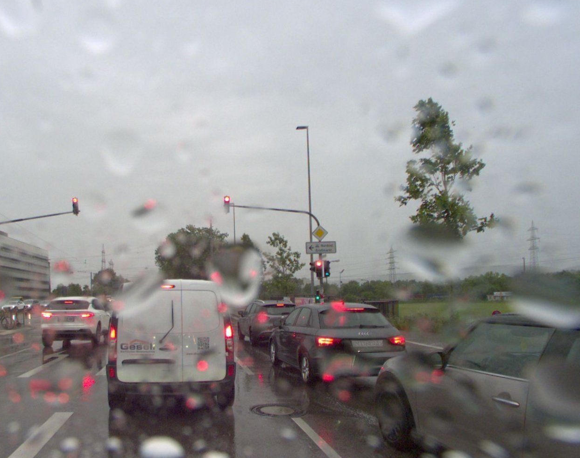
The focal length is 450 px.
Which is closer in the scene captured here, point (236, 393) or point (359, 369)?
point (236, 393)

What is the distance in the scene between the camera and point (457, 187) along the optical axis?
1932cm

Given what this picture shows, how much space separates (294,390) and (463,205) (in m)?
12.9

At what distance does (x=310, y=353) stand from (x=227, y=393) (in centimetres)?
236

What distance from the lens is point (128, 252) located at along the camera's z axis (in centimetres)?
560

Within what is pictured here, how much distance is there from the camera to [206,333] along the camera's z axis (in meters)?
5.71

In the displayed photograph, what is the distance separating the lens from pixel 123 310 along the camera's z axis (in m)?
5.49

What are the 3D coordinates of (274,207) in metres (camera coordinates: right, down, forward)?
(-0.98, -1.07, 24.25)

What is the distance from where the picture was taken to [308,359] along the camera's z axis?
299 inches

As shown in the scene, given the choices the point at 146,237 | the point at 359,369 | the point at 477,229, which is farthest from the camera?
the point at 477,229

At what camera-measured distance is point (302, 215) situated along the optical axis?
24.3 metres

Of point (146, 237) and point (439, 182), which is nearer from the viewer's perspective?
point (146, 237)

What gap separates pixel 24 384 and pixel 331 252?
16.2m

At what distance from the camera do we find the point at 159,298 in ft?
18.5

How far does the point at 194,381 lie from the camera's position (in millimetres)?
5495

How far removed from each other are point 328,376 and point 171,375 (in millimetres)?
2855

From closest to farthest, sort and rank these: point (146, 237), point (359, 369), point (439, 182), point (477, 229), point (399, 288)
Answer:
point (146, 237) < point (359, 369) < point (477, 229) < point (439, 182) < point (399, 288)

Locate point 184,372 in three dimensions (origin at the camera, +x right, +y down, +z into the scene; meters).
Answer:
(-1.34, 1.80, 5.51)

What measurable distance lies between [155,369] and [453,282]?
14.9m

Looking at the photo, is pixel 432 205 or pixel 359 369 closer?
pixel 359 369

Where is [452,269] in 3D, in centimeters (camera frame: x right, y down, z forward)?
(561, 155, 1842)

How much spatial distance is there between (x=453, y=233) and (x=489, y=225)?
3.73 ft

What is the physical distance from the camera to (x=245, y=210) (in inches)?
944
